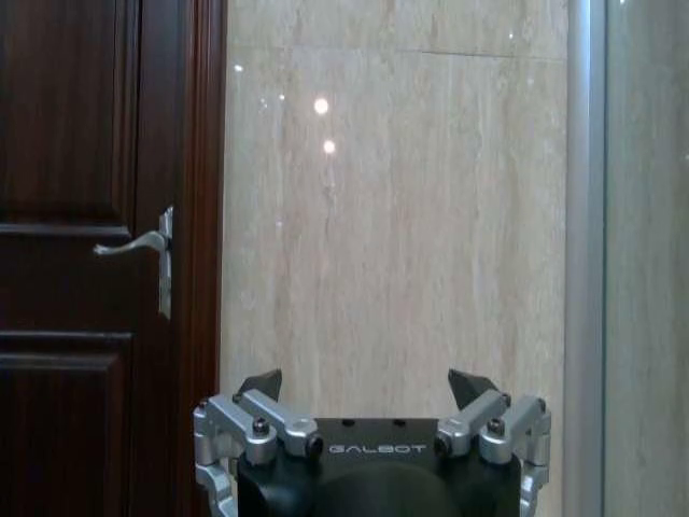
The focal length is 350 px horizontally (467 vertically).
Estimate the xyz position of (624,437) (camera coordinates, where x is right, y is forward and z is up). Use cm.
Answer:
(39.8, 50.5, -19.0)

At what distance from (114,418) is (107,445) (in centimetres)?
3.7

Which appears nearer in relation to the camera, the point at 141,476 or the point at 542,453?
the point at 542,453

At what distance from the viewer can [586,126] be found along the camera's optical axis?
483mm

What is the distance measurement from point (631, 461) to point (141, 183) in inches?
32.74

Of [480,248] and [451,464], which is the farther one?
[480,248]

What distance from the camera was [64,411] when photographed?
1.938 ft

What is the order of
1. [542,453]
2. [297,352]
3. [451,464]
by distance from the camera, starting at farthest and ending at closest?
[297,352] → [542,453] → [451,464]

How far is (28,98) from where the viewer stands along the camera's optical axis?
596mm

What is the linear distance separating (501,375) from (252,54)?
1.638 ft

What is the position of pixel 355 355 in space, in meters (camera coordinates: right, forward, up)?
(0.009, 0.501, -0.100)

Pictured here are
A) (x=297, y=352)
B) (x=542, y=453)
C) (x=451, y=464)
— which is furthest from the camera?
(x=297, y=352)

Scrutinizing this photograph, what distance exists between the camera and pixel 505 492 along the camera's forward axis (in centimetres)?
12.5

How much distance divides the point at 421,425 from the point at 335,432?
0.113 feet

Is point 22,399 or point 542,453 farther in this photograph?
point 22,399

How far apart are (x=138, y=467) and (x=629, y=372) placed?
2.566 feet

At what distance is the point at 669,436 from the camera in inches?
20.19

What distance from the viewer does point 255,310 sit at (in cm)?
50.0

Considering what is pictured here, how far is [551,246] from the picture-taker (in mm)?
507

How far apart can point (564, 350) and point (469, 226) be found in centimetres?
19.0

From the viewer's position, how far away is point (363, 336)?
502 mm

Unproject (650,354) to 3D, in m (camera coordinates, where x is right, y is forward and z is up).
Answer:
(0.441, 0.511, -0.101)

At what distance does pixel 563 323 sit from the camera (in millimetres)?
504
